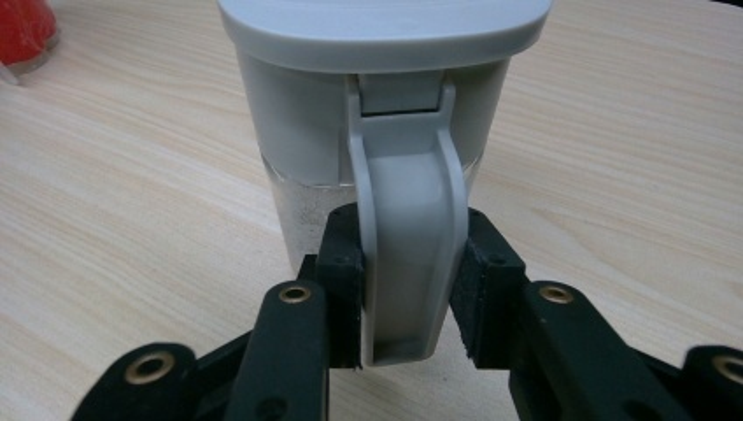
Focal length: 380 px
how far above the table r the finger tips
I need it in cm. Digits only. 5.5
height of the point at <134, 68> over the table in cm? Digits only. 0.0
